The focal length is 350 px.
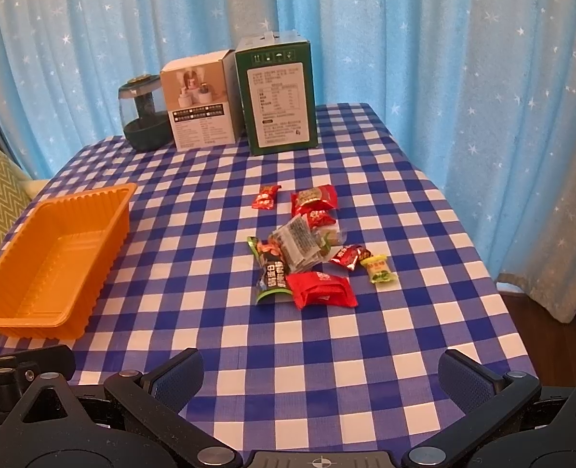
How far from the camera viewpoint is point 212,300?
0.400 m

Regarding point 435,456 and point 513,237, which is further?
point 513,237

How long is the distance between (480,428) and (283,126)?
2.037 feet

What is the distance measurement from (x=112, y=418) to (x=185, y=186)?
1.852 feet

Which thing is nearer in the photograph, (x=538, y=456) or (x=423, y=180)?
(x=538, y=456)

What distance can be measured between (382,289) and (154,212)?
1.235ft

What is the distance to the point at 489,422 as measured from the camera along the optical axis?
5.8 cm

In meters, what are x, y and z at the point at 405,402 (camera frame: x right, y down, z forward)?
(0.099, 0.144, 0.274)

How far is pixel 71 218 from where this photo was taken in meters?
0.533

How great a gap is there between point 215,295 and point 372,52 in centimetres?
69.1

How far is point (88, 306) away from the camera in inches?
15.44

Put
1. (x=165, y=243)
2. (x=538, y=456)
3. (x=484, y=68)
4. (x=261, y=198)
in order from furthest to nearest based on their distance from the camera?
(x=484, y=68)
(x=261, y=198)
(x=165, y=243)
(x=538, y=456)

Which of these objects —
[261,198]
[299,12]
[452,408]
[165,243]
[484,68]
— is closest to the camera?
[452,408]

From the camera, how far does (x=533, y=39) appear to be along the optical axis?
62.8cm

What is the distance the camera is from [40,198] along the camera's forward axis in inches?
26.83

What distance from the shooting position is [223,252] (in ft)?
1.520

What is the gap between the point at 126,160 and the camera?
2.454 feet

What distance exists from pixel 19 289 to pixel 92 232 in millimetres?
161

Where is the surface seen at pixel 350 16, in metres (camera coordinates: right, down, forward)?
(0.133, -0.515, 0.726)

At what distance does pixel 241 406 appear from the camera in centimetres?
29.4

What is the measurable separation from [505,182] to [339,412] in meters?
0.877

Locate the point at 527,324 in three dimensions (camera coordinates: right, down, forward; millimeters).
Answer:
(906, 331, 1119)
